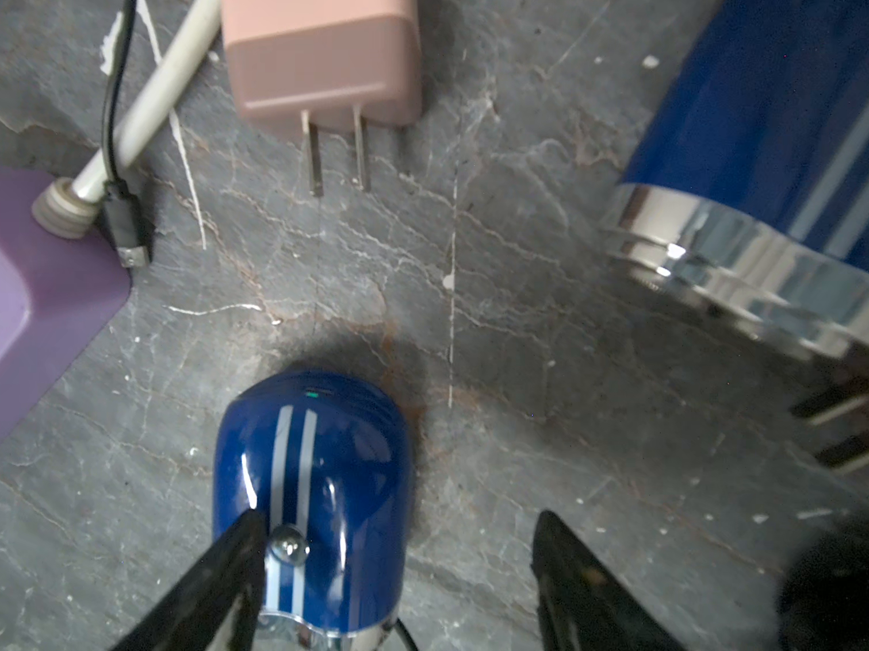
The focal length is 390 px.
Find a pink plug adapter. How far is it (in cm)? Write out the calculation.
Location: (318, 22)
Opposite edges: (230, 80), (420, 69)
Size in the image = √((420 - 230)² + (80 - 69)²) = 190 px
True size ≈ 4.1 cm
Distance from the camera = focal length × true size / size in the image = 390 × 4.1 / 190 = 8.4 cm
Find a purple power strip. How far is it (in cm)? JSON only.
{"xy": [50, 285], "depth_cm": 10.3}
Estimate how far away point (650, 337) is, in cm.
10.4
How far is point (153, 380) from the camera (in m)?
0.132
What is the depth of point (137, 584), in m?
0.152
